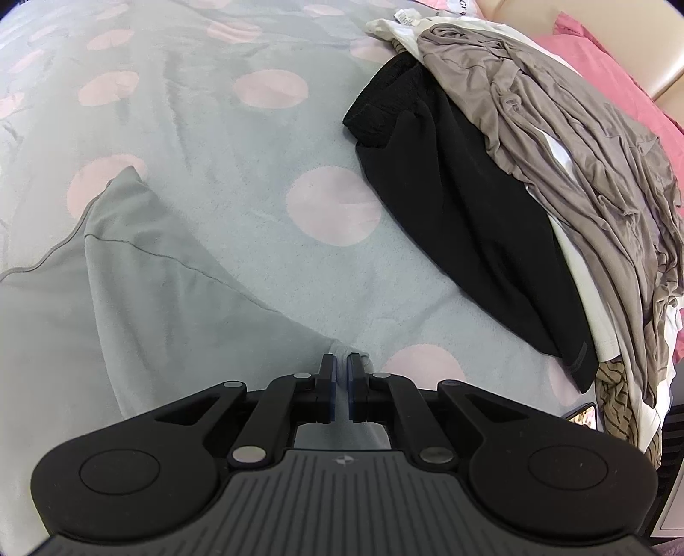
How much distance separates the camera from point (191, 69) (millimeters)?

approx. 248 millimeters

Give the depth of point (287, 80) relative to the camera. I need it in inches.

approx. 10.7 inches

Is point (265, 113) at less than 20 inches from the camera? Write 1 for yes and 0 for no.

1

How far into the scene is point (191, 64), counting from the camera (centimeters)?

approx. 25.0 centimeters

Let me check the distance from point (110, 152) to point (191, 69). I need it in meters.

approx. 0.133 meters

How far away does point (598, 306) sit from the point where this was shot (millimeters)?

approx. 241 millimeters

